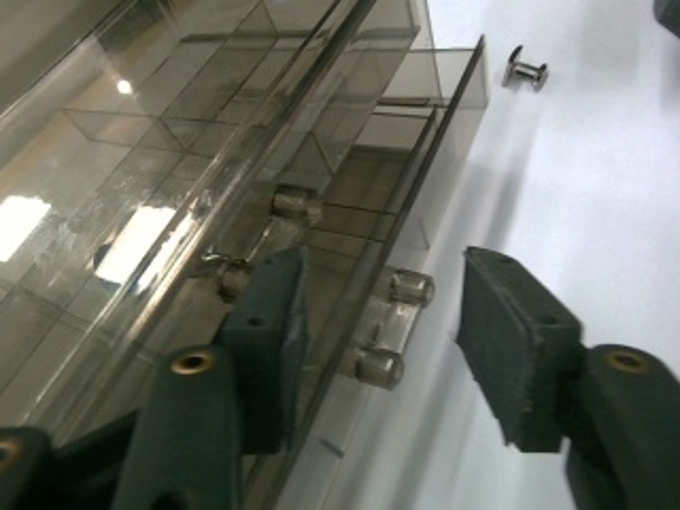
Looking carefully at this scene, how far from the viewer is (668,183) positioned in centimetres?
19.1

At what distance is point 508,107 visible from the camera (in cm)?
23.9

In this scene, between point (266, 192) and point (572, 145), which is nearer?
point (266, 192)

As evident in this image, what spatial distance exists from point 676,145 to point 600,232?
0.189 feet

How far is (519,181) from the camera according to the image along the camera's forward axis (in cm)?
21.1

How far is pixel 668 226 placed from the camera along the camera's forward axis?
0.181 meters

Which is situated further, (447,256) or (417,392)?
(447,256)

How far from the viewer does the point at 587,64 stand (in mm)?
241

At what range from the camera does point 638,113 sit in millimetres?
215

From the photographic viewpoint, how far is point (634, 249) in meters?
0.179

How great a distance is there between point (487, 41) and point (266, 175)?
0.226 metres

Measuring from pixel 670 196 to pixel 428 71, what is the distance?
11.2 cm

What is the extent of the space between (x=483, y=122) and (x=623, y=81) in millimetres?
70

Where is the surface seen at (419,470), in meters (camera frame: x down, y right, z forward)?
(0.074, 0.027, 0.157)

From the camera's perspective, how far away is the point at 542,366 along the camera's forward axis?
0.071 meters

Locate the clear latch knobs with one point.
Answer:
(389, 324)

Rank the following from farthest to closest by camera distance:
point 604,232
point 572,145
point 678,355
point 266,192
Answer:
point 572,145, point 604,232, point 678,355, point 266,192

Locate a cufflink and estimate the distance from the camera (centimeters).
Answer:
(525, 71), 24.3 centimeters

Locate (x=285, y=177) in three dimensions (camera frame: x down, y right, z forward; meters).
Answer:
(-0.019, -0.013, 0.115)
